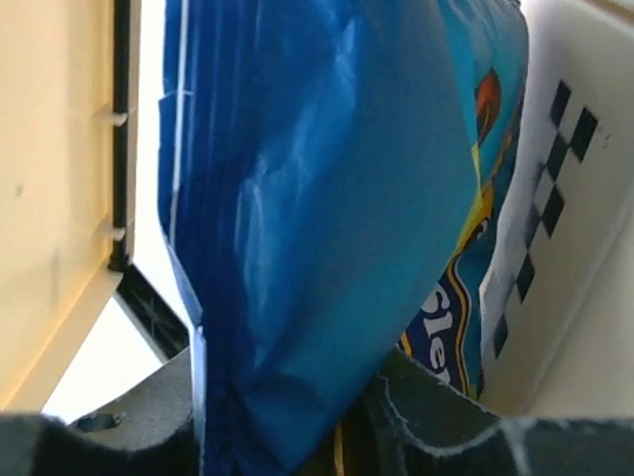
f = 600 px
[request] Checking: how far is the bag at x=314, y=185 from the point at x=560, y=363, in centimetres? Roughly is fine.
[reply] 11 centimetres
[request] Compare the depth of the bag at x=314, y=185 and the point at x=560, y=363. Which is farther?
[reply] the point at x=560, y=363
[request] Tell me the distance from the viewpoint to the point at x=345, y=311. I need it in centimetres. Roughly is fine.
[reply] 8 centimetres
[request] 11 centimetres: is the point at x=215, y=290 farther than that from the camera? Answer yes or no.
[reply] no
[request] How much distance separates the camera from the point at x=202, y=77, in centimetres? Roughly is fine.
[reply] 7 centimetres
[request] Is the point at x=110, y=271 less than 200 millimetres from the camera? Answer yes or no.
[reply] no
